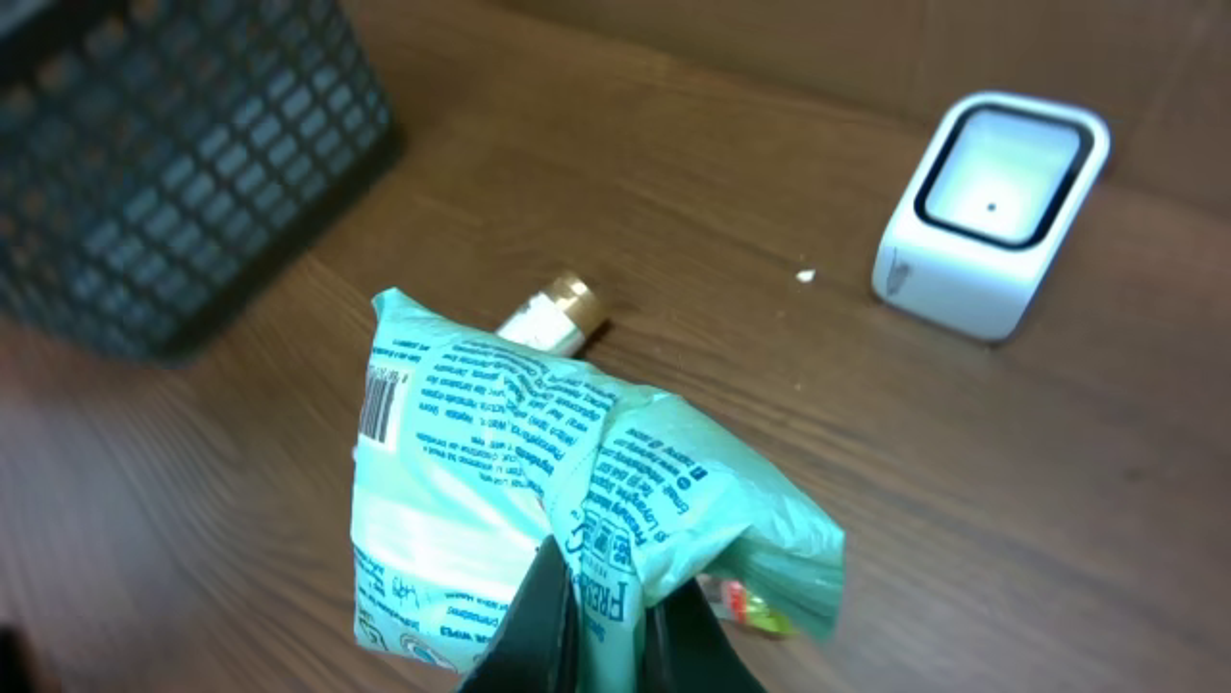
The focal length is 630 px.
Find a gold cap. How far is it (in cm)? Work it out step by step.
Position in the image: (570, 295)
Edges: (556, 278), (599, 325)
Size in the image = √((599 - 556)² + (325 - 278)²) = 64 px
Real size ≈ 4.5 cm
Depth = focal length × real size / size in the image = 630 × 4.5 / 64 = 44.3 cm
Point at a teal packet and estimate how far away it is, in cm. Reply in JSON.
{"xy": [520, 449], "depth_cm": 9.6}
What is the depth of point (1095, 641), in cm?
30.4
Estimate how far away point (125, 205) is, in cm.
46.7
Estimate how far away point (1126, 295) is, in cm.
38.6
